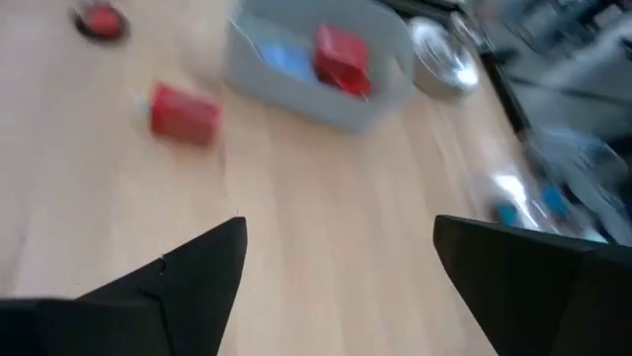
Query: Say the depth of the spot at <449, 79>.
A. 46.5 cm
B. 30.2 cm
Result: A. 46.5 cm
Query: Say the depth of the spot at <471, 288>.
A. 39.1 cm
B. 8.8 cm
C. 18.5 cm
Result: B. 8.8 cm
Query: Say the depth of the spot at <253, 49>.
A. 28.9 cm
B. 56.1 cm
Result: A. 28.9 cm
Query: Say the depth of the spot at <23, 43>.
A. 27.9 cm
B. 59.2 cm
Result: A. 27.9 cm
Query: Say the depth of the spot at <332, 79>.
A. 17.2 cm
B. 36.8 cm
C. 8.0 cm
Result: B. 36.8 cm
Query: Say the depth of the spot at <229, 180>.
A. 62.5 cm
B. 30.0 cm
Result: B. 30.0 cm
